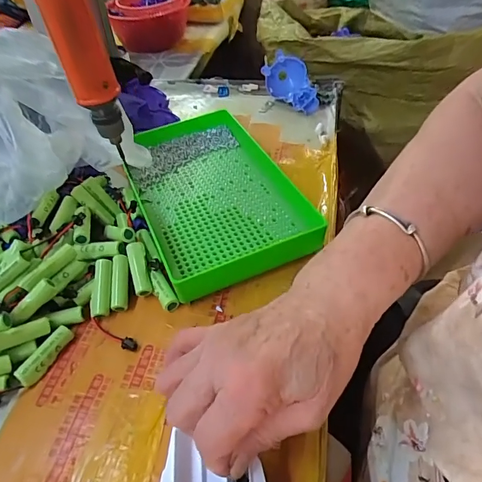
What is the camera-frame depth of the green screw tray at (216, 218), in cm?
43.6
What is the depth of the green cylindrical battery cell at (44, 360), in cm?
32.3
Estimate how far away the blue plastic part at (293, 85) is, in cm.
57.6
